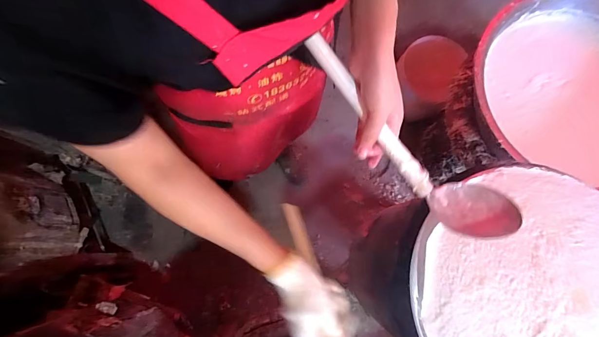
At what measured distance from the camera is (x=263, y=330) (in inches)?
27.37

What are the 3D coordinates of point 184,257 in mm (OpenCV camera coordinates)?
(-459, 356, 1297)

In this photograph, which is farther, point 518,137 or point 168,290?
point 168,290

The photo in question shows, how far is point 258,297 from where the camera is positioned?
1.24 metres

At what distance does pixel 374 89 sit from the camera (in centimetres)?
35.4

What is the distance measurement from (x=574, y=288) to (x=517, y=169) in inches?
7.30

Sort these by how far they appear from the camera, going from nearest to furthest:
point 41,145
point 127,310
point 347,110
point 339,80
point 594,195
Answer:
point 339,80
point 594,195
point 127,310
point 41,145
point 347,110

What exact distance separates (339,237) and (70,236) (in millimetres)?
878

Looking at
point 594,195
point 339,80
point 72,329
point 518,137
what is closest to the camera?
point 339,80

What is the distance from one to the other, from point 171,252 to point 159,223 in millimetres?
140

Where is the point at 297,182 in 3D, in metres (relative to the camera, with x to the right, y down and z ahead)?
(-0.009, 0.055, 1.282)

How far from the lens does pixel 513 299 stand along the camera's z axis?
0.47 m

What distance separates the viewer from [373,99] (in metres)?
0.36

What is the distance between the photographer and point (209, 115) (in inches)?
20.09

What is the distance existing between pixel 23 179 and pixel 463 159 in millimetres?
1166

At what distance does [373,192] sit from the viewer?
52.13 inches

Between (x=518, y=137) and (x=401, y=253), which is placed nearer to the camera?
(x=401, y=253)

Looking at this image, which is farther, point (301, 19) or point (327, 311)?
point (327, 311)

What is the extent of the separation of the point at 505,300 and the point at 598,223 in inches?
7.76

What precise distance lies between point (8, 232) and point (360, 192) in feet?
3.58

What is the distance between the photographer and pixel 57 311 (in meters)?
0.90

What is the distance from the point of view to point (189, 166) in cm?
39.0

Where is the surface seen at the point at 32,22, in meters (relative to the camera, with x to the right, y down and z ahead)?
(-0.208, -0.114, 0.255)
